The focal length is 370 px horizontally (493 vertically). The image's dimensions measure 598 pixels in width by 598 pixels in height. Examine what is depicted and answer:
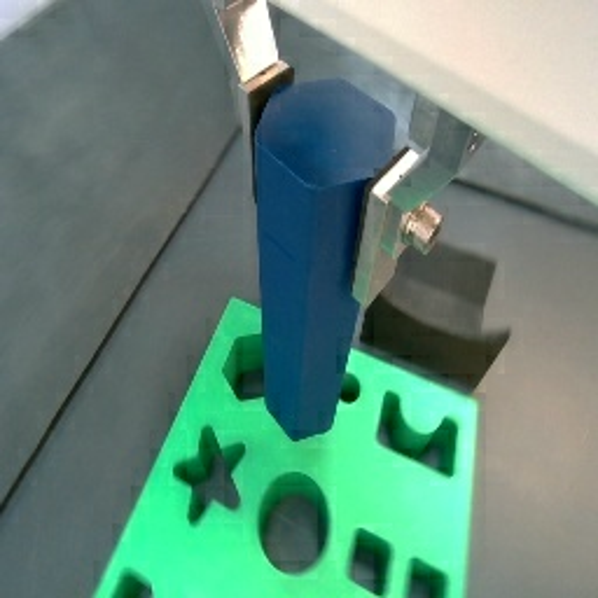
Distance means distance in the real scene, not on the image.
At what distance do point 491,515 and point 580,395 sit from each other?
0.461 feet

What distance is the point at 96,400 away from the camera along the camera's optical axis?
13.97 inches

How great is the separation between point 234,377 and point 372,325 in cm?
14.0

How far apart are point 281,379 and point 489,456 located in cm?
23.4

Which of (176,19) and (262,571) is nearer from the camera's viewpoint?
(262,571)

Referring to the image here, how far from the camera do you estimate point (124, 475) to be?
32.3 centimetres

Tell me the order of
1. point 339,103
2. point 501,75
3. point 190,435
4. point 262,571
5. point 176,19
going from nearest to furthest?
point 501,75, point 339,103, point 262,571, point 190,435, point 176,19

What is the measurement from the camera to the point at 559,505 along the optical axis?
1.020 feet

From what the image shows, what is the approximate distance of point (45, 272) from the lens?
33.9 centimetres

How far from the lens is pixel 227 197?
0.484 m

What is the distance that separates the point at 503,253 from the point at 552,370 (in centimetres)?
12.0

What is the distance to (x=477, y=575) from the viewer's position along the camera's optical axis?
0.287m

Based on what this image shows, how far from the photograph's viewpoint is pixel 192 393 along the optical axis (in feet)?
1.002

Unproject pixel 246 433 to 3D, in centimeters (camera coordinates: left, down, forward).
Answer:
(3.6, 7.8, 29.0)

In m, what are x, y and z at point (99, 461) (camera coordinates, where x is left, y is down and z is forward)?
(0.175, 0.109, 0.329)

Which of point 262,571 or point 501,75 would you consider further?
point 262,571

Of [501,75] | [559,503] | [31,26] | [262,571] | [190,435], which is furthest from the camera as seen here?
[31,26]

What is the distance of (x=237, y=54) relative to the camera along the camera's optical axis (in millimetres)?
132

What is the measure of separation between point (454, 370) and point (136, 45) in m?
0.444

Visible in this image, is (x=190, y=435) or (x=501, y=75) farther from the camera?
(x=190, y=435)

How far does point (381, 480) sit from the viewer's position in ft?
0.897

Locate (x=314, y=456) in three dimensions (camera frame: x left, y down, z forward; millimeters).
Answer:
(-17, 90, 281)

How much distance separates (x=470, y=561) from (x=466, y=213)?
0.312 meters
